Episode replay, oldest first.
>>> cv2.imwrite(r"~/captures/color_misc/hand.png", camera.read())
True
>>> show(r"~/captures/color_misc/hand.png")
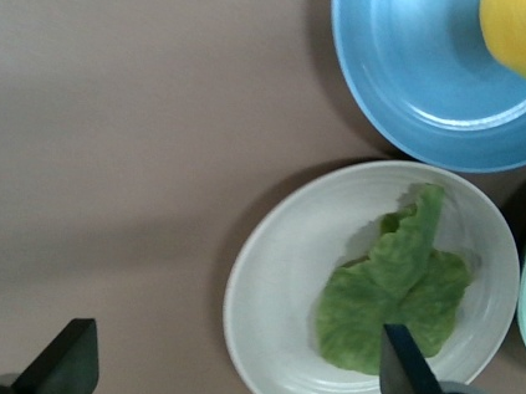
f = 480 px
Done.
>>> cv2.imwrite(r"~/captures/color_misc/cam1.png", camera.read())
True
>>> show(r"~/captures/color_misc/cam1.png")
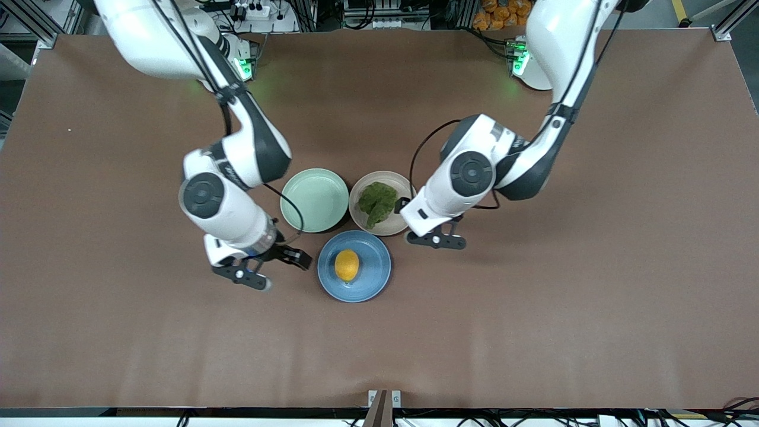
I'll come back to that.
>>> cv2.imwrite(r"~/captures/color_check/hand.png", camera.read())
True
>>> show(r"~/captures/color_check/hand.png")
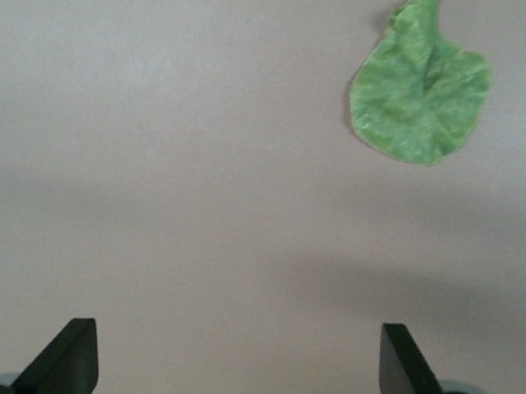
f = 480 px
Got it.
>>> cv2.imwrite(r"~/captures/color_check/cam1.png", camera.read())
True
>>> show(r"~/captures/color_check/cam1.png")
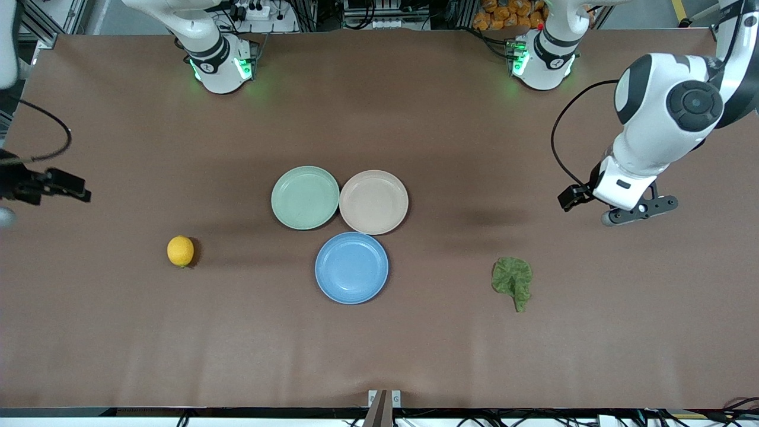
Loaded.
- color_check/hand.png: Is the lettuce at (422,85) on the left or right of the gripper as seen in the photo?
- Right
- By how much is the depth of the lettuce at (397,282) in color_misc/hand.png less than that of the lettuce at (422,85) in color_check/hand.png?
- 8.3 centimetres
